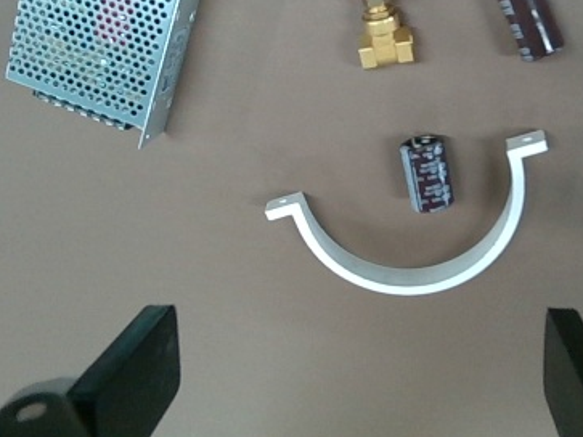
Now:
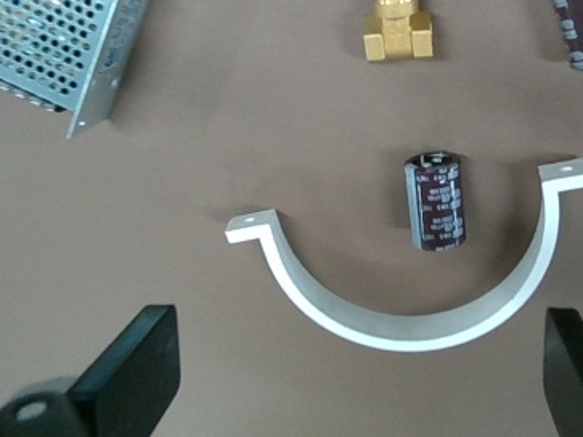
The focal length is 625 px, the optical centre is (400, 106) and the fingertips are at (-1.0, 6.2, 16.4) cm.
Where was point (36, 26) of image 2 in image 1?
[108, 65]
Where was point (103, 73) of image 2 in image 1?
[161, 96]
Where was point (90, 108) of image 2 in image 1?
[152, 124]
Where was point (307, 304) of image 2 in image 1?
[334, 264]
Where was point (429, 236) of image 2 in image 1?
[424, 201]
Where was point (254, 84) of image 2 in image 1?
[276, 94]
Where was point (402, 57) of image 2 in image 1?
[390, 63]
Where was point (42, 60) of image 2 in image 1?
[115, 90]
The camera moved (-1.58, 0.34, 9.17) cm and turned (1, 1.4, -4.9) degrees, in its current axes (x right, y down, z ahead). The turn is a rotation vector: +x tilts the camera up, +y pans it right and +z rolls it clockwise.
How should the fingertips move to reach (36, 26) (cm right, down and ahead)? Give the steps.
Match in image 1: (108, 65)
Lens distortion: small
Without the rotation = (108, 65) rotated by (-1, -1.4, 4.9) degrees = (94, 50)
Disparity in x = 94 − 36 = 58 px
Pixels from centre = 94 − 400 = -306 px
Depth = (focal length × move right − pixels from centre × move ahead) / disparity = (625 × (-1.58) − (-306) × 9.17) / 58 = (-987.5 − (-2806.02)) / 58 = 1818.52 / 58 = 31.4 cm
Right of the camera ≈ -18.5 cm
Down from the camera ≈ -4.1 cm
From the fingertips = (right, down, depth) − fingertips = (-18.5, -4.1, 31.4) − (-1.0, 6.2, 16.4) = (-17.5, -10.3, 15.0) cm
If I closed now, would that point be between the fingertips? no
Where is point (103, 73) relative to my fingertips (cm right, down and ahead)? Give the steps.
Match in image 1: (161, 96)
Lens distortion: small
Without the rotation = (161, 96) rotated by (-1, -1.4, 4.9) degrees = (145, 86)
Disparity in x = 145 − 103 = 42 px
Pixels from centre = 145 − 400 = -255 px
Depth = (focal length × move right − pixels from centre × move ahead) / disparity = (625 × (-1.58) − (-255) × 9.17) / 42 = (-987.5 − (-2338.35)) / 42 = 1350.85 / 42 = 32.2 cm
Right of the camera = (x − centre x) × depth / focal length = (103 − 400) × 32.2 / 625 = -15.3 cm
Down from the camera = (y − centre y) × depth / focal length = (73 − 106) × 32.2 / 625 = -1.7 cm
From the fingertips = (right, down, depth) − fingertips = (-15.3, -1.7, 32.2) − (-1.0, 6.2, 16.4) = (-14.3, -7.9, 15.8) cm
If I closed now, would that point be between the fingertips? no
